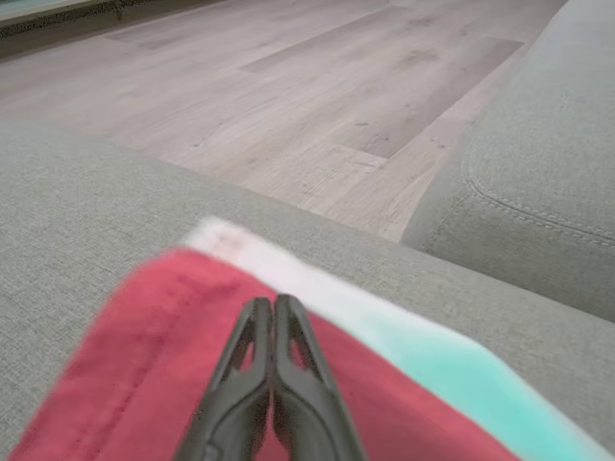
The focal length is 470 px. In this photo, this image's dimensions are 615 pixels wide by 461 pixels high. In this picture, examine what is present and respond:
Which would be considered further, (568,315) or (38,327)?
(568,315)

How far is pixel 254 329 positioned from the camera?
91 millimetres

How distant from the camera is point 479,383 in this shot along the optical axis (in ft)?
0.59

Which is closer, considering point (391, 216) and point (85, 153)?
point (85, 153)

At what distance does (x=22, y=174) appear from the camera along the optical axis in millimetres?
329

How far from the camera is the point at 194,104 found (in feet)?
4.62

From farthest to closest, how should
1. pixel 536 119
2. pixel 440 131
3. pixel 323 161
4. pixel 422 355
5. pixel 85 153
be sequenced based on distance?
pixel 440 131
pixel 323 161
pixel 536 119
pixel 85 153
pixel 422 355

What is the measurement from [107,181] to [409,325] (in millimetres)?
233

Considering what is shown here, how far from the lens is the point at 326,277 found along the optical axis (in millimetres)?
240

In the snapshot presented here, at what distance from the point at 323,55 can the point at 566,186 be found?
5.079 feet

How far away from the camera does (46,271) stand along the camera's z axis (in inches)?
9.08

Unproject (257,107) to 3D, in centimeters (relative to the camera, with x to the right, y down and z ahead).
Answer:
(-14.8, -35.5, 140.1)

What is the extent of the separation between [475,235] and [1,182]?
1.183ft

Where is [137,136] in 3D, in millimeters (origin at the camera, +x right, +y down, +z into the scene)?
(-441, -243, 1223)

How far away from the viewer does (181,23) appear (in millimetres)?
2157

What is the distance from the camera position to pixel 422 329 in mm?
205

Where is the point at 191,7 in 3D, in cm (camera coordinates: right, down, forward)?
(-57.7, -110.3, 240.2)

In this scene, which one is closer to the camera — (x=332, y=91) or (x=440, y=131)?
(x=440, y=131)

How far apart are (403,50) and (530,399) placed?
6.061ft

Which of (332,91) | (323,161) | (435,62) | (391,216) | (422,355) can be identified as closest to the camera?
(422,355)

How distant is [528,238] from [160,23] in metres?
2.17

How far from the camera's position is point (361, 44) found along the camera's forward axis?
1913 mm

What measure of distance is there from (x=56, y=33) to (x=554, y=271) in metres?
2.27
